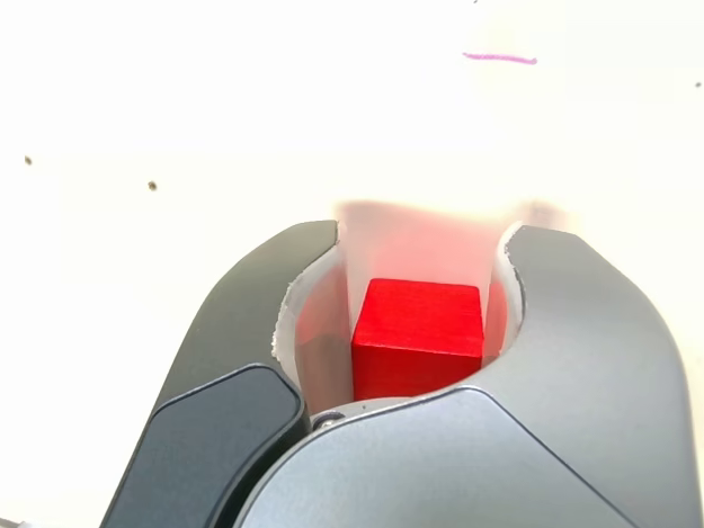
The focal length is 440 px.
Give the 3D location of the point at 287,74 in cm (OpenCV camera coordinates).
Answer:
(-2.1, -6.1, 14.2)

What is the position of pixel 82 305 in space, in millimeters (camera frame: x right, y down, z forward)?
(-134, 21, 216)

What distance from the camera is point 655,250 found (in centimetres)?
14.2

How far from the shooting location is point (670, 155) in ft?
0.420

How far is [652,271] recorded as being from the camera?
0.145 metres

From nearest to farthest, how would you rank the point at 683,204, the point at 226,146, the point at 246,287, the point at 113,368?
the point at 246,287
the point at 683,204
the point at 226,146
the point at 113,368

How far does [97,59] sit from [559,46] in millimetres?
152

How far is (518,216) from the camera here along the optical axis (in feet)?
0.481

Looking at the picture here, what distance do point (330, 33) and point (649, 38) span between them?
8.7 centimetres

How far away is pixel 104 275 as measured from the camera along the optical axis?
20.2 cm

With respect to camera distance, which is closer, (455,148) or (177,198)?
(455,148)

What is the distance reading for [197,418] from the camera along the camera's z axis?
0.067m

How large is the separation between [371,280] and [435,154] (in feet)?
0.169

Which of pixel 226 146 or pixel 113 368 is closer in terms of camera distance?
pixel 226 146

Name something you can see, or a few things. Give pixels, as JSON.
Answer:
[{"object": "red cube", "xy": [418, 338]}]

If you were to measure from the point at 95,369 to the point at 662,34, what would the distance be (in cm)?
28.1

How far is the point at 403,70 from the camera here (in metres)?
0.133

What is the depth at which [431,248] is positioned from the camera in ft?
0.523
